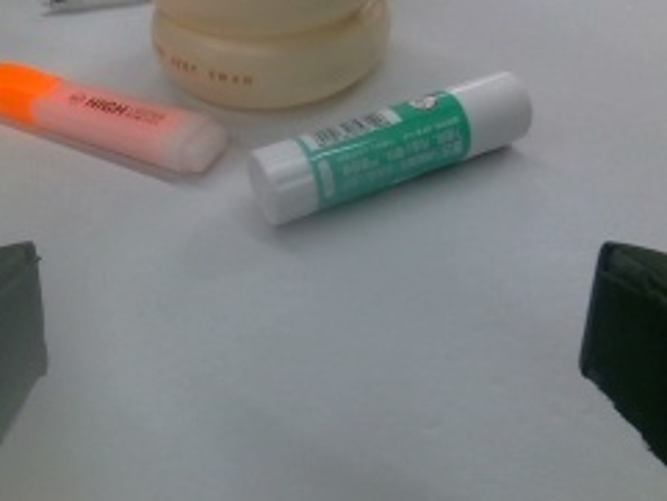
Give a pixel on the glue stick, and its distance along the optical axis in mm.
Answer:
(391, 145), 192 mm

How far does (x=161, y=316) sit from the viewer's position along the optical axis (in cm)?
17.1

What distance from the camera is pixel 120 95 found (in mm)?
225

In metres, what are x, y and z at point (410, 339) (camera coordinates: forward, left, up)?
(0.168, -0.020, -0.024)

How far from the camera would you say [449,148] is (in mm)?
201

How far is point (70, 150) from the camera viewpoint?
0.223 m

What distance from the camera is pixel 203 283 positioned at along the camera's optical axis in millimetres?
180

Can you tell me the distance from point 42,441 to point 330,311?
84 millimetres

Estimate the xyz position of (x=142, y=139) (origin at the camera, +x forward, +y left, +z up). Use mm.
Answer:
(210, 69, 40)

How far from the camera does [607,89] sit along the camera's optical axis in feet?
0.816

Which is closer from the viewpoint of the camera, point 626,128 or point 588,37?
point 626,128

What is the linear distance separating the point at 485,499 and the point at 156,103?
0.170 m

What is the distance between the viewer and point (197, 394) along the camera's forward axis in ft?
0.510

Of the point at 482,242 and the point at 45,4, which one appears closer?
the point at 482,242

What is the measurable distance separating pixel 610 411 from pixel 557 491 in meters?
0.026

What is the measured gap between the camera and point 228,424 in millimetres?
150

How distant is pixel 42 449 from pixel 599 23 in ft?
0.933

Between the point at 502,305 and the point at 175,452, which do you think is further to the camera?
the point at 502,305
